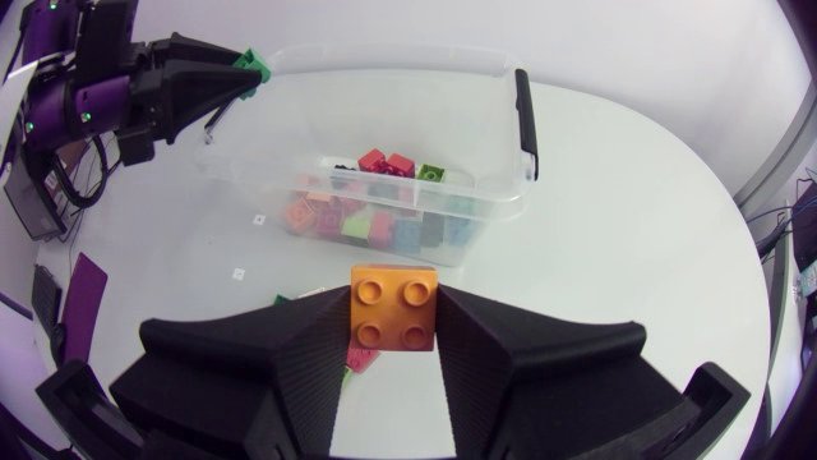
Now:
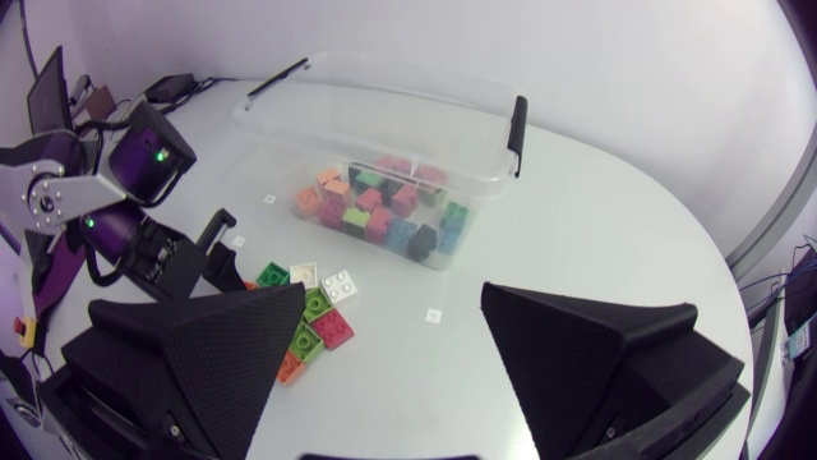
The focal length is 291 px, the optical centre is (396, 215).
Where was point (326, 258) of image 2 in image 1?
[333, 278]
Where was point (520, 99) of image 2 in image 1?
[519, 72]
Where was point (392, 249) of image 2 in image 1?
[401, 253]
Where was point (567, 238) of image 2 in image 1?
[580, 204]
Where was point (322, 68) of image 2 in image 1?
[281, 65]
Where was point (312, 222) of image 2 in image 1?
[309, 238]
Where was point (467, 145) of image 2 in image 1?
[462, 123]
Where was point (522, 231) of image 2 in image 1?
[533, 206]
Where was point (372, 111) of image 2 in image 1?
[348, 103]
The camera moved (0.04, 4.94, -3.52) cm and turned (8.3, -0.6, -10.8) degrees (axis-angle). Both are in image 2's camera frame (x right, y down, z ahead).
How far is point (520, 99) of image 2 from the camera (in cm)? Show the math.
Match in image 1: (519, 72)
Lens distortion: too large to triangulate
Depth by eye: about 26.2 cm
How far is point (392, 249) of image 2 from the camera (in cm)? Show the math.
Match in image 1: (401, 253)
Lens distortion: small
Without the rotation = (401, 253) rotated by (-8.3, 0.6, 10.8) degrees = (393, 297)
Disparity in y = 297 - 249 = 48 px
Pixels from centre = 297 - 215 = 82 px
Depth = (focal length * move down - pixels from centre * move ahead) / disparity = (291 * 4.94 - 82 * (-3.52)) / 48 = (1437.54 - (-288.64)) / 48 = 1726.18 / 48 = 36.0 cm
